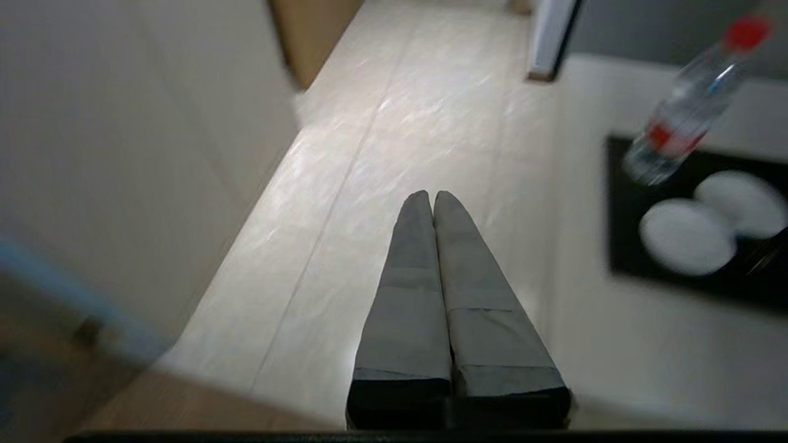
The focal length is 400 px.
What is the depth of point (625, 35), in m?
1.72
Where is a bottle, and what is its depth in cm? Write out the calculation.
Location: (710, 79)
Endpoints: (673, 83), (719, 114)
Apparent span = sqrt((719 - 673)^2 + (114 - 83)^2) = 55 px
Actual span: about 6.2 cm
Distance from the camera = focal length * actual span / apparent span = 400 * 6.2 / 55 = 45.1 cm
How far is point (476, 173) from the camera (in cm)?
178.4
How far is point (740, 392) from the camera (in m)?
0.42
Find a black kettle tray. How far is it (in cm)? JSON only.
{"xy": [742, 285], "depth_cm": 48.0}
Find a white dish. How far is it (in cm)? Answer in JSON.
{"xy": [687, 239], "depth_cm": 50.8}
